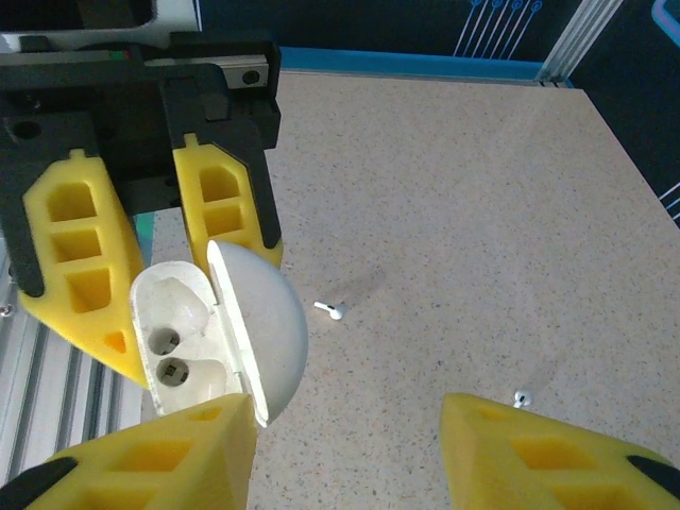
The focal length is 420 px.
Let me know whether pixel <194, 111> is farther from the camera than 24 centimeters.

No

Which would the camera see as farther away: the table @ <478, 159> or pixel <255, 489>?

The table @ <478, 159>

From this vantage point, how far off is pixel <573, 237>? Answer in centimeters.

54.5 centimeters

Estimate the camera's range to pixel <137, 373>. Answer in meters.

0.108 meters

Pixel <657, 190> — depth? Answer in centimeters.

62.5 centimeters

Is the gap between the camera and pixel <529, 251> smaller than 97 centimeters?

Yes

